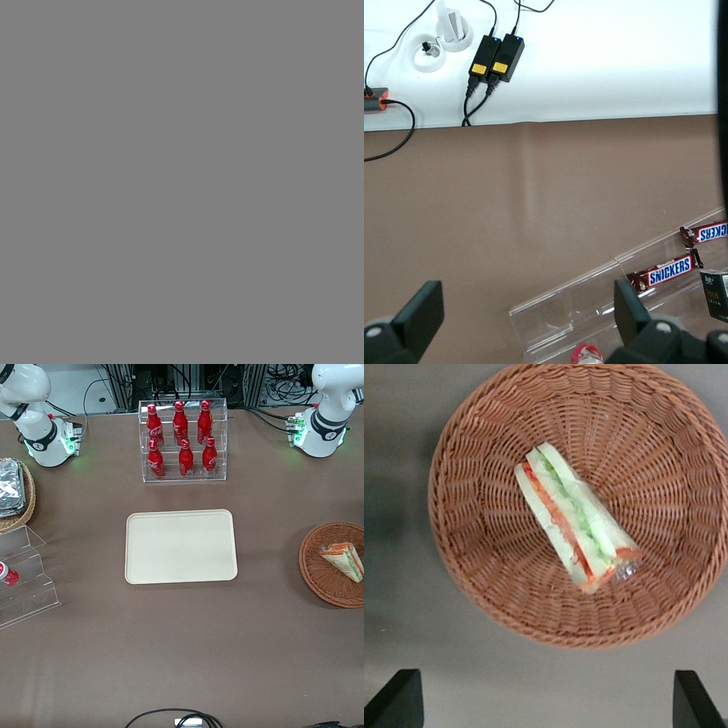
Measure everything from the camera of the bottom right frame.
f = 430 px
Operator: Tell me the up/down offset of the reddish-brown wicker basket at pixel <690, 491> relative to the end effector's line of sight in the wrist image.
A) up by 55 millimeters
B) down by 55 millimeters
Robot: A
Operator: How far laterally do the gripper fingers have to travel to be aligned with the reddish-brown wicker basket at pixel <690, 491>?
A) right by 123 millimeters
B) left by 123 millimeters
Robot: A
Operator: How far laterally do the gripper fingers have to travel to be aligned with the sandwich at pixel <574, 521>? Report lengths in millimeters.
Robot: right by 6 millimeters
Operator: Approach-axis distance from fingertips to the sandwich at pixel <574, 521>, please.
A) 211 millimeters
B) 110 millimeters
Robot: A
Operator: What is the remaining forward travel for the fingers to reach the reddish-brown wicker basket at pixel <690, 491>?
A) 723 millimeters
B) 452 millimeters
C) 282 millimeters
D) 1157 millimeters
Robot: C
